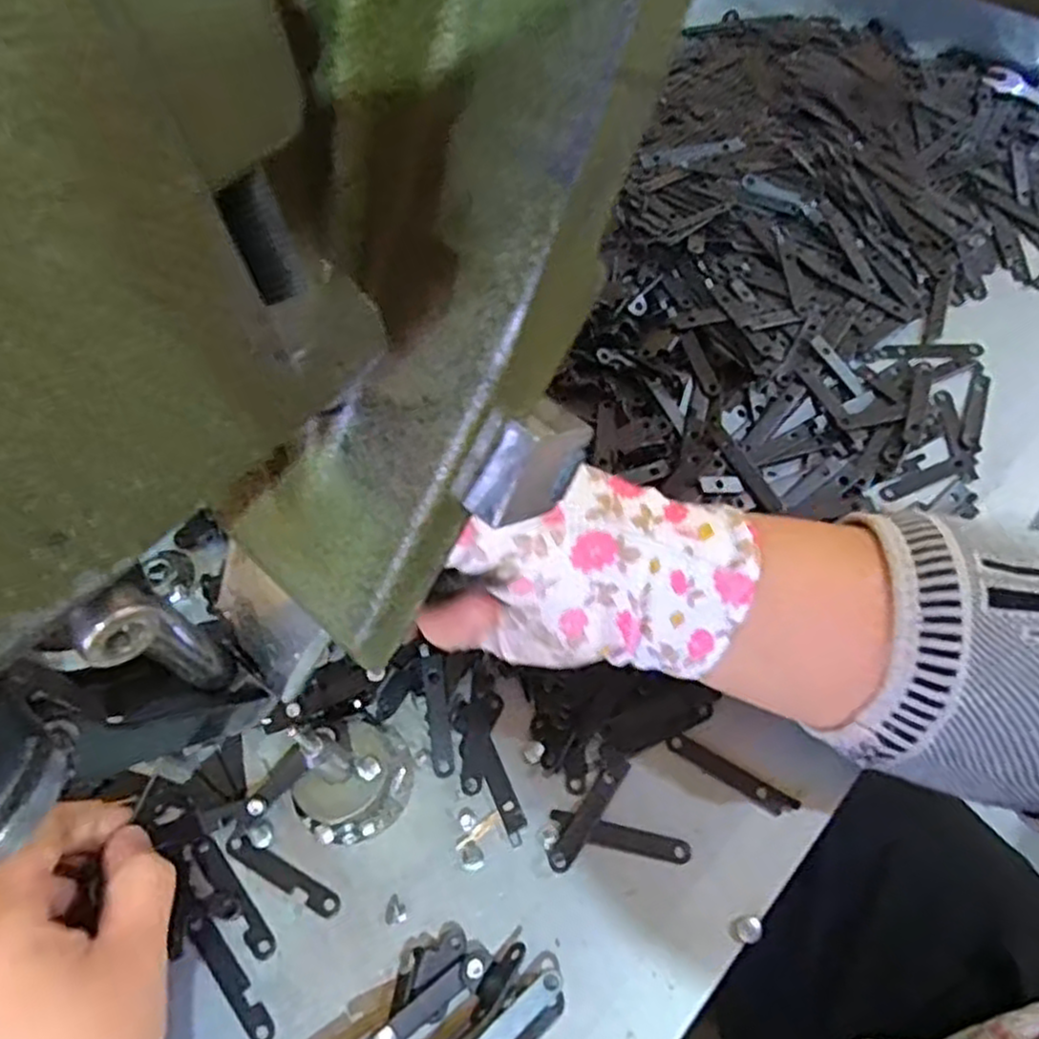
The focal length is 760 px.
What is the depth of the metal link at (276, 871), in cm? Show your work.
Edge pixels: (229, 841), (338, 912)
Real span ≈ 5.0 cm
Span in the image = √((338 - 229)² + (912 - 841)²) = 130 px
Depth = focal length · real span / span in the image = 760 · 5.0 / 130 = 29.2 cm
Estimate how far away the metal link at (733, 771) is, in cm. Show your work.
Edge pixels: (670, 739), (792, 811)
Real span ≈ 5.6 cm
Span in the image = √((792 - 670)² + (811 - 739)²) = 142 px
Depth = focal length · real span / span in the image = 760 · 5.6 / 142 = 30.0 cm
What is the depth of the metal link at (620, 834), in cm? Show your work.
Edge pixels: (551, 820), (691, 855)
Real span ≈ 5.6 cm
Span in the image = √((691 - 551)² + (855 - 820)²) = 144 px
Depth = focal length · real span / span in the image = 760 · 5.6 / 144 = 29.6 cm
